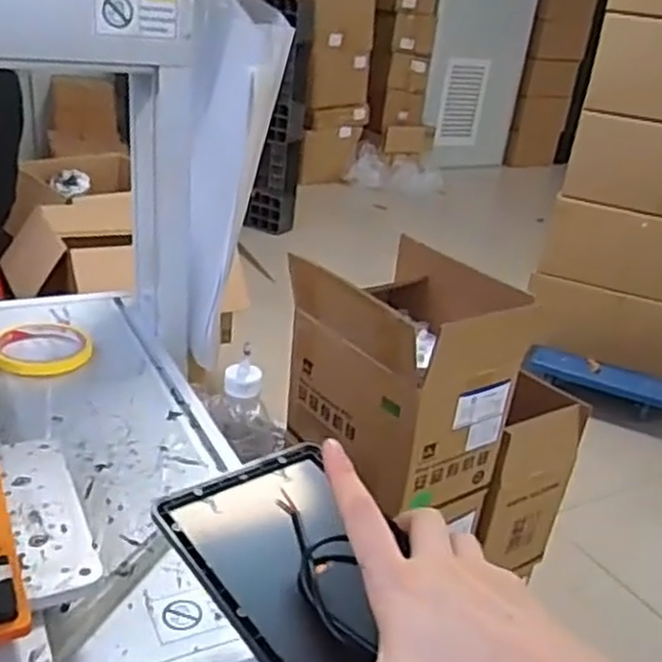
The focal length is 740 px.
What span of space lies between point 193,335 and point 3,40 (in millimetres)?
305

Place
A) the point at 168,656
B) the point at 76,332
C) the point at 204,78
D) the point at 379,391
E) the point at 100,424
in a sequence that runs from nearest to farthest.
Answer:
the point at 168,656
the point at 100,424
the point at 204,78
the point at 76,332
the point at 379,391

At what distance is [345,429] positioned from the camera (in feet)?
3.996

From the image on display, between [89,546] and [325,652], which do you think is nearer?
[325,652]

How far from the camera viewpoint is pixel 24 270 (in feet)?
7.423

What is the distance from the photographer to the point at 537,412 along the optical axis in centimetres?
141.9

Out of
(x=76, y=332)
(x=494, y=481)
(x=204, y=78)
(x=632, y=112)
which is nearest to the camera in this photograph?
(x=204, y=78)

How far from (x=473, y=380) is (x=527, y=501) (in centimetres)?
41.1

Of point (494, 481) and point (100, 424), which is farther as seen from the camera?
point (494, 481)

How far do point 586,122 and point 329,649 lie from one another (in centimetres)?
270.0

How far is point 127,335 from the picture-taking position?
762 millimetres

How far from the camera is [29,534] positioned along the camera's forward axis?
0.423 metres

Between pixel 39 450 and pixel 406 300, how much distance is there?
36.74 inches

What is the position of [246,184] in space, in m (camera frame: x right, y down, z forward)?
(-0.078, -0.133, 0.695)

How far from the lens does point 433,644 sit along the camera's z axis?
11.61 inches

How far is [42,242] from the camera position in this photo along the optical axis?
2218 mm

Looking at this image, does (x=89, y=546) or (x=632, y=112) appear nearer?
(x=89, y=546)

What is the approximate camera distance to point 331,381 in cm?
123.4

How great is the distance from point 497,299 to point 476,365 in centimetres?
14.4

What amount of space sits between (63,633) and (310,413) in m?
0.890

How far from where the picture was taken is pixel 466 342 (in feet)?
3.361

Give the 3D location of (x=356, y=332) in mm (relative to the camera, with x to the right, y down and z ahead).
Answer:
(40, 5, 1136)

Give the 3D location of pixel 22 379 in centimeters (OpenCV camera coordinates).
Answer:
(-28.1, 4.4, 66.7)
